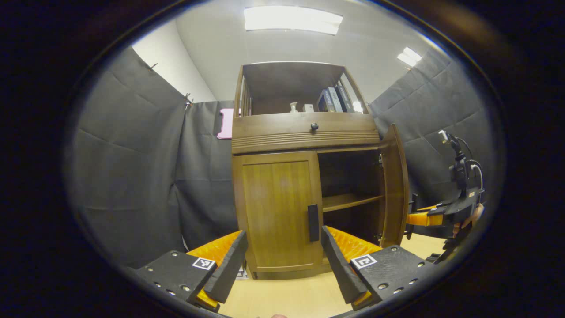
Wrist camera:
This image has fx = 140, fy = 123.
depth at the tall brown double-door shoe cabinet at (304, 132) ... 0.509 meters
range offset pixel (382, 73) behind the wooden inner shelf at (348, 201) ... 1.149 meters
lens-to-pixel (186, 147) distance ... 0.987 meters
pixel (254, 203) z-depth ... 0.453 meters
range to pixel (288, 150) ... 0.498 meters
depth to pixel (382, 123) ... 1.146 meters
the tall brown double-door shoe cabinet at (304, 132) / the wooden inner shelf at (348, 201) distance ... 0.367 meters
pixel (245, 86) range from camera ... 0.756 meters
